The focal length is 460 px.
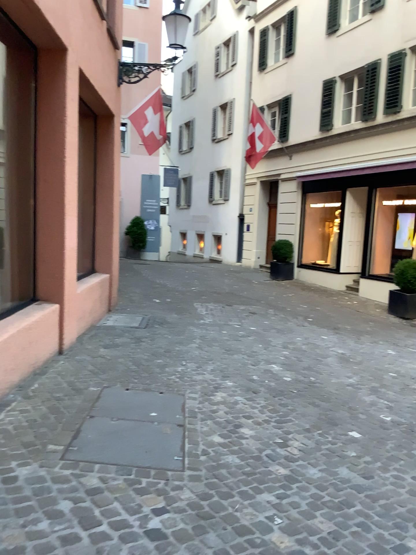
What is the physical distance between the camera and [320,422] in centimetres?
370

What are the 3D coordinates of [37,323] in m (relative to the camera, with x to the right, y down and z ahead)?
(-1.55, 0.47, 4.20)

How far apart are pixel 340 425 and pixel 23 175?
12.6 ft

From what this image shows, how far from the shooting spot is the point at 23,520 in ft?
6.70

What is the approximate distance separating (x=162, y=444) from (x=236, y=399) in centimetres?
120

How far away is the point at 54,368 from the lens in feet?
14.1

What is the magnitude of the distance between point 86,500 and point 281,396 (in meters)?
2.34

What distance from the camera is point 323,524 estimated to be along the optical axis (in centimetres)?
231

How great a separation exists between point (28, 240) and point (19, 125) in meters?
1.16

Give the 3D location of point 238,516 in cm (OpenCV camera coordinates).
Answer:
(15, 121, 229)

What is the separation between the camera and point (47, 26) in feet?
13.5

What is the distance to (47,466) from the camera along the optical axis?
2533 mm

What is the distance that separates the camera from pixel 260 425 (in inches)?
139

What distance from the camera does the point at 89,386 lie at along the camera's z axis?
12.9 feet

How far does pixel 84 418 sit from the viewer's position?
10.6 ft

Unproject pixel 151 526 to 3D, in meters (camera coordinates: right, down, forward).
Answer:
(-0.25, 1.17, 2.12)

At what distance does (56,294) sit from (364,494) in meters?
3.44
